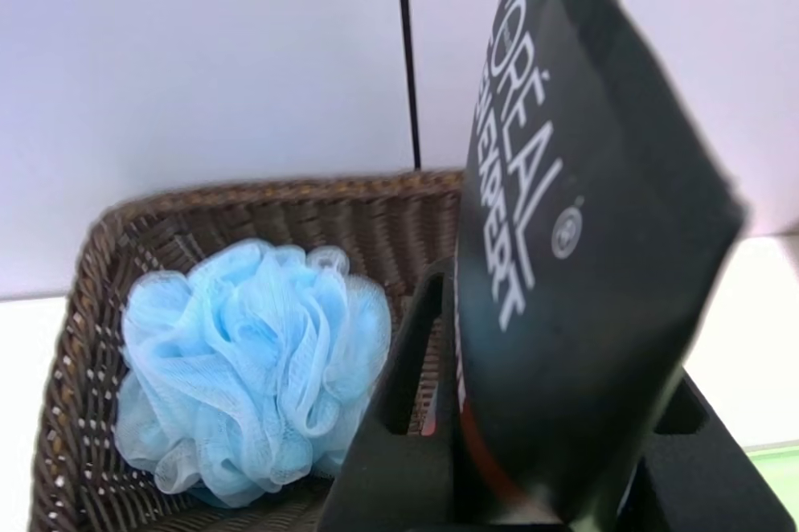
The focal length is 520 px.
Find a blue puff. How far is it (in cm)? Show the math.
Location: (255, 332)
Endpoints: (243, 505), (262, 241)
Span in pixels = sqrt((262 - 243)^2 + (505 - 241)^2) = 265 px
Physical span ≈ 13.3 cm
Distance = focal length * physical span / span in pixels = 520 * 13.3 / 265 = 26.1 cm
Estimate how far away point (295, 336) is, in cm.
24.7
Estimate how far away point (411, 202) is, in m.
0.31
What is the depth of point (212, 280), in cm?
25.0
